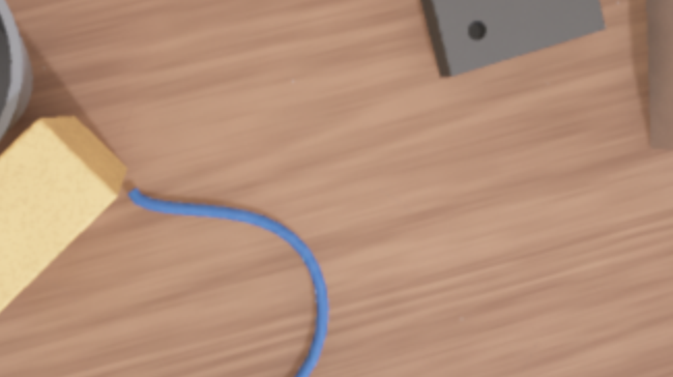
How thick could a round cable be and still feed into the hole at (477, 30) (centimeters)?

0.9

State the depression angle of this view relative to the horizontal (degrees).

76

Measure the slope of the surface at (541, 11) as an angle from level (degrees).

0

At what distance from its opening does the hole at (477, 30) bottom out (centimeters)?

0.7

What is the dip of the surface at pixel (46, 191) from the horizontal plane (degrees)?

0

